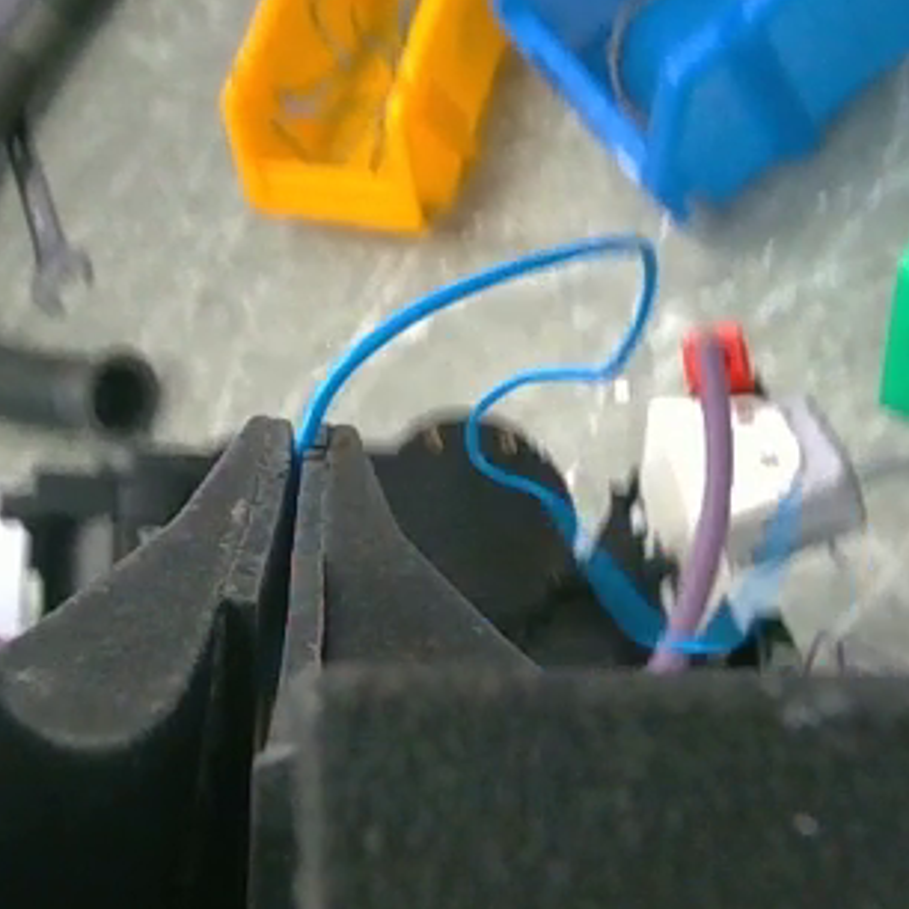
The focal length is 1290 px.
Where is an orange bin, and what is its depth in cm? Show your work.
Location: (357, 90)
Edges: (258, 9), (494, 79)
Size in pixels = √((494 - 258)² + (79 - 9)²) = 246 px
Physical size ≈ 13.5 cm
Distance = focal length · physical size / size in pixels = 1290 · 13.5 / 246 = 70.8 cm
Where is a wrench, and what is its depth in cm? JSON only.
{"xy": [60, 262], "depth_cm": 83.9}
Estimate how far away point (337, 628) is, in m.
0.08
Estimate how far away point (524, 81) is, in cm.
69.2
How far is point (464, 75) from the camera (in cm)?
67.1
